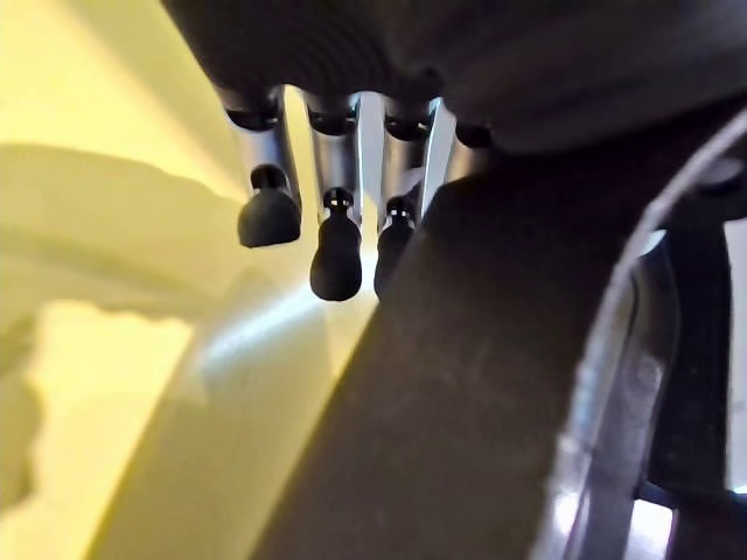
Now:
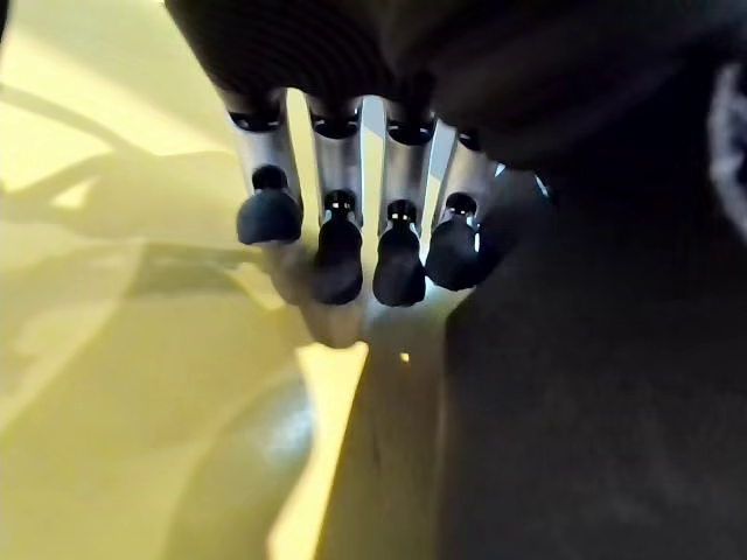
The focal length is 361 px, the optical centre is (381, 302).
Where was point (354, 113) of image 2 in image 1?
on the gripper
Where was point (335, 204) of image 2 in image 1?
on the gripper
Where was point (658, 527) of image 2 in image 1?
on the gripper
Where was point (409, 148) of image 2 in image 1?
on the gripper
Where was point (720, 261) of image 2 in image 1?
on the gripper
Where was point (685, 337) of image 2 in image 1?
on the gripper
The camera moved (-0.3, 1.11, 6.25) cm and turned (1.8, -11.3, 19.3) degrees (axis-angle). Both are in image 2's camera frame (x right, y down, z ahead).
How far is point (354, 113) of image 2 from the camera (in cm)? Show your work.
Same point in image 1: it moves with the camera, so can't triangulate
Depth: about 9.6 cm
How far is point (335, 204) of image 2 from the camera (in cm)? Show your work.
Same point in image 1: it moves with the camera, so can't triangulate
Depth: about 12.0 cm
